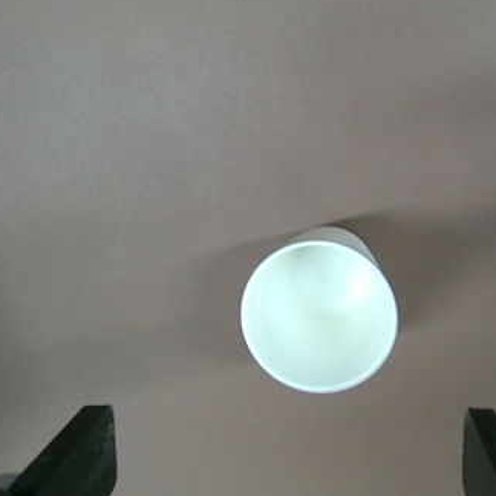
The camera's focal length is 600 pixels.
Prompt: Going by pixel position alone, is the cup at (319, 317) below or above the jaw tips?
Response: In the shot, the cup at (319, 317) is above the jaw tips.

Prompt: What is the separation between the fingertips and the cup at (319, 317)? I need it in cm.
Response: Looks like 19.0 cm.

